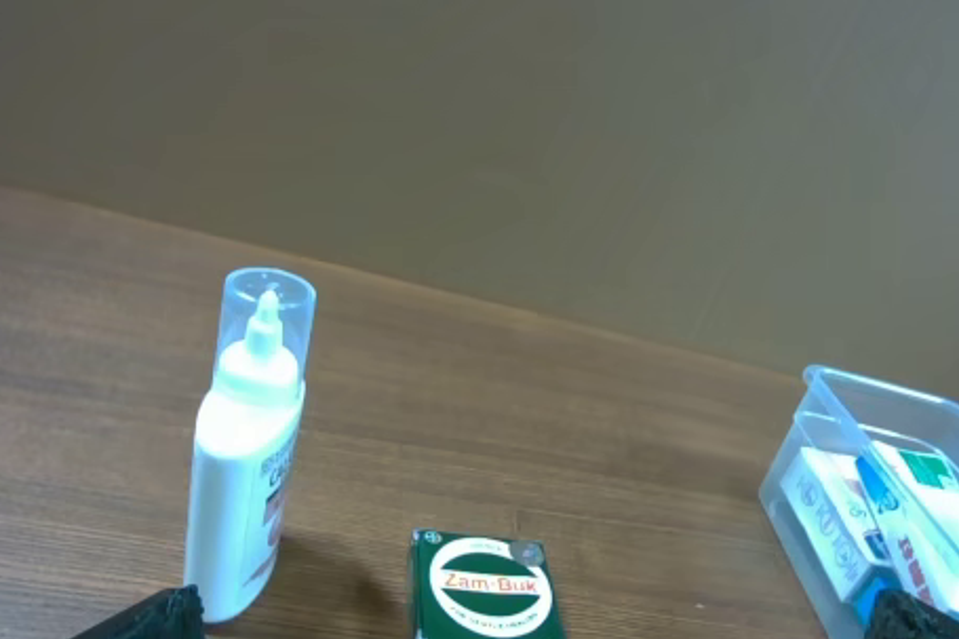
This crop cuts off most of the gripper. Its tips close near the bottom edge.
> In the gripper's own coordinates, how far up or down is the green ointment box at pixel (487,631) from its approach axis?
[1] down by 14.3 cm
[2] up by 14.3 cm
1
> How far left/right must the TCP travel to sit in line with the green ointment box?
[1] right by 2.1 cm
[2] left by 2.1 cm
2
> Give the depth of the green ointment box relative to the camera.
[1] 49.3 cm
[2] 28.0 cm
2
